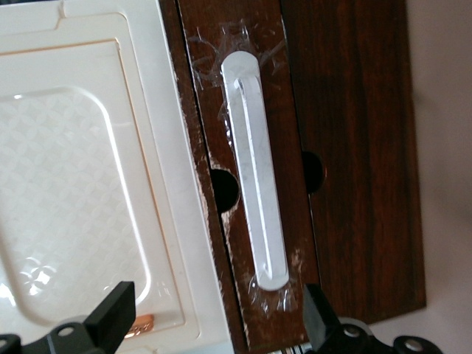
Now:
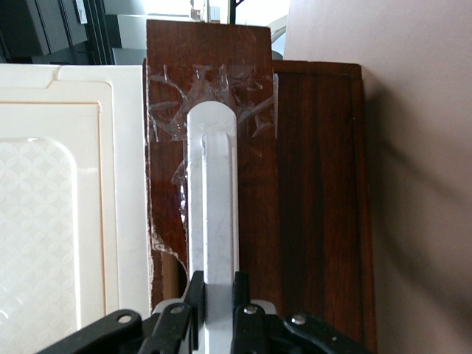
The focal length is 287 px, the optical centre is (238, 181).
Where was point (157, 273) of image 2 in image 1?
[211, 209]
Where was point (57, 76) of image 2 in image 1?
[63, 13]
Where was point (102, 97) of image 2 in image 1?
[118, 32]
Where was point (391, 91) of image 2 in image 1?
out of view
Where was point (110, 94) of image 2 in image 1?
[127, 26]
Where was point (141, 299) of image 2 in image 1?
[199, 235]
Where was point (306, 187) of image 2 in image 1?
[348, 103]
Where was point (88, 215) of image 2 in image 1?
[131, 162]
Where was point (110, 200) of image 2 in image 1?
[151, 144]
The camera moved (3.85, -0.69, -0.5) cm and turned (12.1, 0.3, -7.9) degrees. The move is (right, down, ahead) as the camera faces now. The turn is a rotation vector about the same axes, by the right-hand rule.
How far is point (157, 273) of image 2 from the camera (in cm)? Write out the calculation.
In image 1: (211, 209)
Lens distortion: small
Without the rotation = (211, 209) rotated by (-12.1, -0.3, 7.9) degrees = (200, 268)
Parallax in x = 200 - 157 = 43 px
Pixels from centre = 200 - 238 = -38 px
Depth = (focal length * move right - pixels from centre * move ahead) / parallax = (287 * 3.85 - (-38) * (-0.5)) / 43 = (1104.95 - 19) / 43 = 1085.95 / 43 = 25.3 cm
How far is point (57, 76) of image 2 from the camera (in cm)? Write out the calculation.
In image 1: (63, 13)
Lens distortion: small
Without the rotation = (63, 13) rotated by (-12.1, -0.3, 7.9) degrees = (97, 66)
Parallax in x = 97 - 57 = 40 px
Pixels from centre = 97 - 238 = -141 px
Depth = (focal length * move right - pixels from centre * move ahead) / parallax = (287 * 3.85 - (-141) * (-0.5)) / 40 = (1104.95 - 70.5) / 40 = 1034.45 / 40 = 25.9 cm
